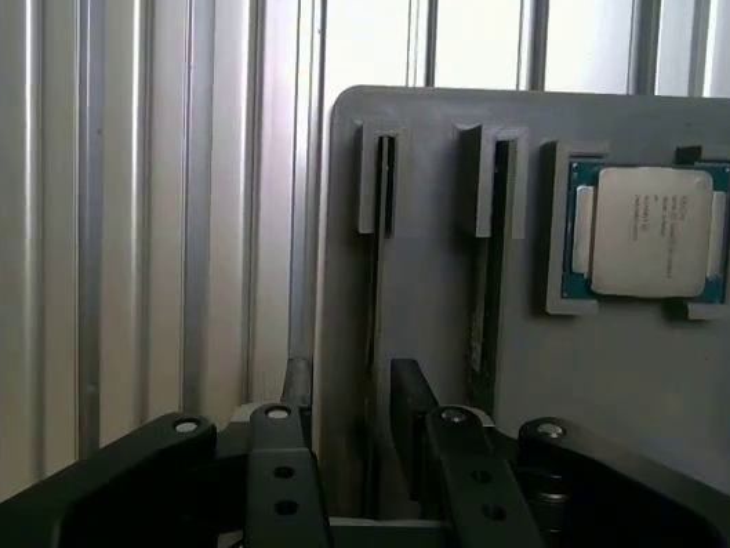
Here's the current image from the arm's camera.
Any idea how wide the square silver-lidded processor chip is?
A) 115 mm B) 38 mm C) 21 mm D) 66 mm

B

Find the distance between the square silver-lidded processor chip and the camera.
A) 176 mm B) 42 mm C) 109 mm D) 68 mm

A

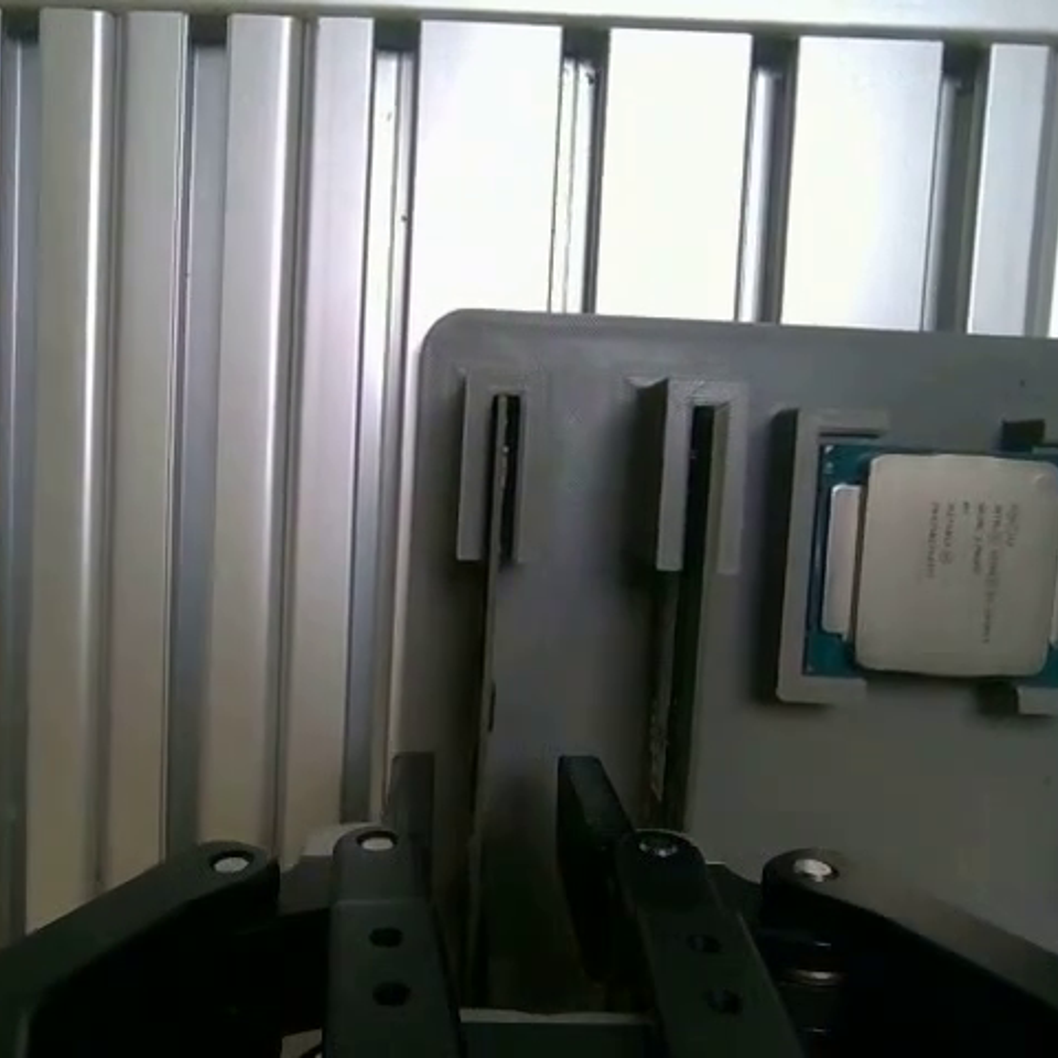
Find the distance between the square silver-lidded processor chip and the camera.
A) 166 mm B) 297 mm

A

